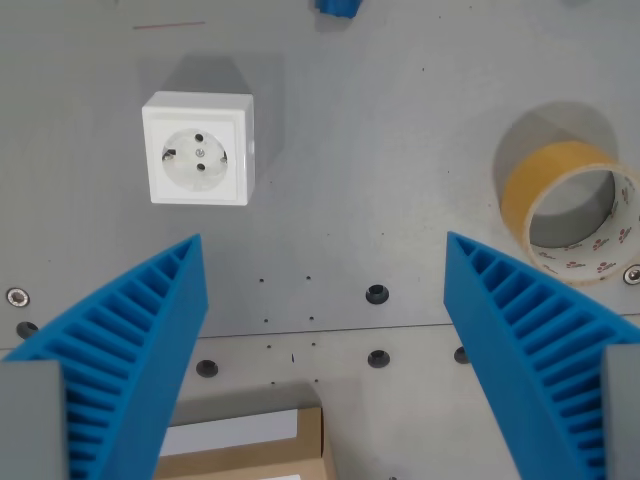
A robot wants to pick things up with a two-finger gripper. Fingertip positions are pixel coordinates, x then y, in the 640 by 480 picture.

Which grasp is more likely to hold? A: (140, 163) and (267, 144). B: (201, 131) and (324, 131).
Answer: A

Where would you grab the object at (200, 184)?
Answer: [[138, 143], [266, 148]]

